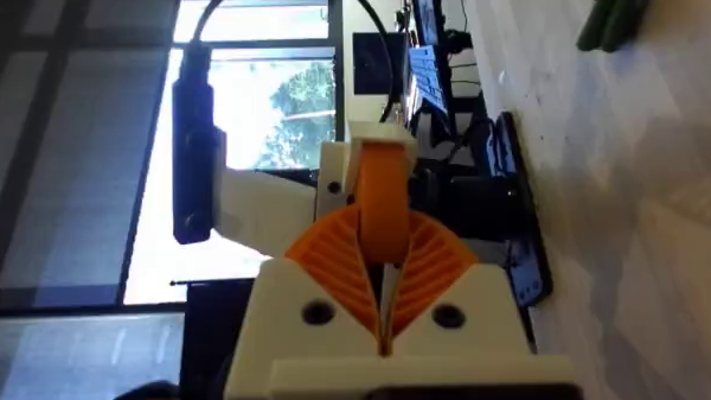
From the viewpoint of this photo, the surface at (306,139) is 274.9 cm away.
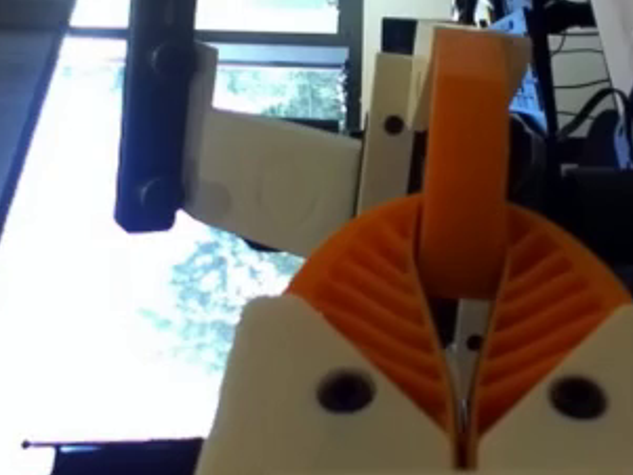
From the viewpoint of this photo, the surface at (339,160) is 36.9 cm away.
